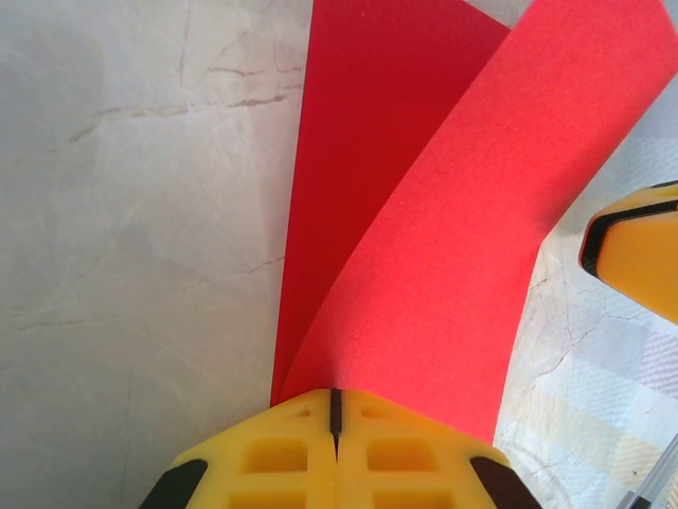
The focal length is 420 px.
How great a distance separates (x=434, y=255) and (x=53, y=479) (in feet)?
0.280

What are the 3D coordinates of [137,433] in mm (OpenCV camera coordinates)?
(-32, 29, 67)

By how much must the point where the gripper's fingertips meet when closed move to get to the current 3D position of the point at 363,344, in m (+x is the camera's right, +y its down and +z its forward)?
(0.006, -0.015, 0.002)

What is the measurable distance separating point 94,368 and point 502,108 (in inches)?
4.14

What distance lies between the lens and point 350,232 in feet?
0.275

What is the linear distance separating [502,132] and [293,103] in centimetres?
6.4

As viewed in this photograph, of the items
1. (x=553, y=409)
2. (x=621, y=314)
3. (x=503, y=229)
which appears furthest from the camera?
(x=621, y=314)

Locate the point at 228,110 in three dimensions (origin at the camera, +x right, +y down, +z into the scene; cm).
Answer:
(-1.6, -2.2, 6.3)

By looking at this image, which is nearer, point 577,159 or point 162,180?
point 162,180

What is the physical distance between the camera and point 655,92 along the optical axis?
169 mm

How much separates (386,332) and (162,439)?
0.170ft

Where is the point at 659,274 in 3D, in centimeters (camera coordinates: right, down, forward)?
(7.4, 0.4, 9.3)

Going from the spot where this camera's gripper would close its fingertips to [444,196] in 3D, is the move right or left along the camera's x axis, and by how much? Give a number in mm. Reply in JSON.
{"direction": "right", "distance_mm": 26}

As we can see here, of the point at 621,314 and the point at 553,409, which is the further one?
the point at 621,314

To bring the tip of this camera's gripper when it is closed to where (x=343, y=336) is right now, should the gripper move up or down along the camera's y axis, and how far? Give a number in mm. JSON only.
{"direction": "up", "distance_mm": 18}

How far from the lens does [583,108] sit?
133 mm

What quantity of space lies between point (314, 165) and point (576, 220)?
0.405 ft

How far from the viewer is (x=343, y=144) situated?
0.077 meters

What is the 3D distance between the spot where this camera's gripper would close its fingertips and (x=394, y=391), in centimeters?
2.1

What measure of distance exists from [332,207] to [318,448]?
0.042 m

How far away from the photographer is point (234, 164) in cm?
6.6

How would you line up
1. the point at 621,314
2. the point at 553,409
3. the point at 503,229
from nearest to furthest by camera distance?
the point at 503,229
the point at 553,409
the point at 621,314

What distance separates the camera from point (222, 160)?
0.065 metres

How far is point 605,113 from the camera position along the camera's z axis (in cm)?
14.4

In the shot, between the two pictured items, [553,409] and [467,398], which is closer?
[467,398]

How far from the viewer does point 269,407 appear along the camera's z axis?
3.28 inches

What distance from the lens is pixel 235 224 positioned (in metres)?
0.069
